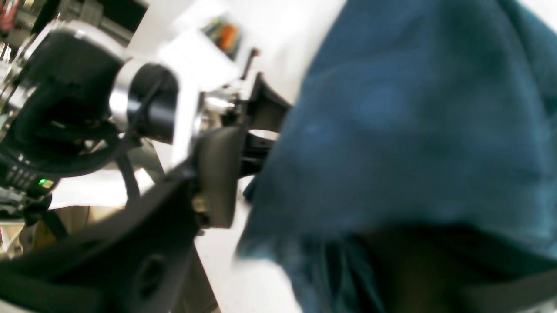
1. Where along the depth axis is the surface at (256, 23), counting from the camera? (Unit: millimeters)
298 millimeters
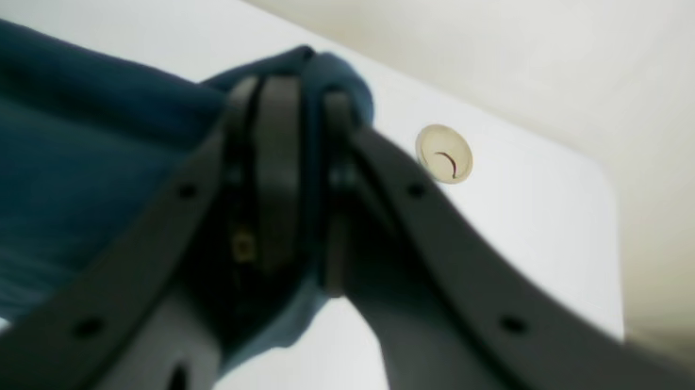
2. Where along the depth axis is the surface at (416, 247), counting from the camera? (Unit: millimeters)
74 millimeters
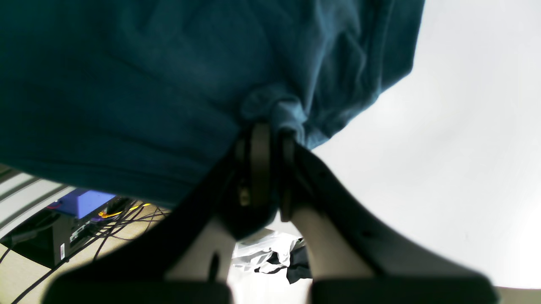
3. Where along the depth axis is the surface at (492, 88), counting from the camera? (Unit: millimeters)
168 millimeters
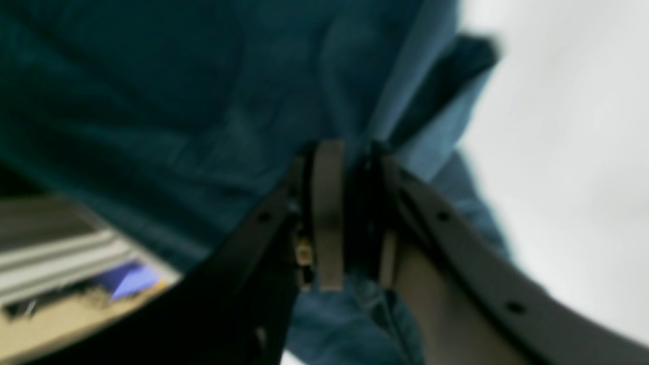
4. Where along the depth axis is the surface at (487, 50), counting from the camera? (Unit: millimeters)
212 millimeters
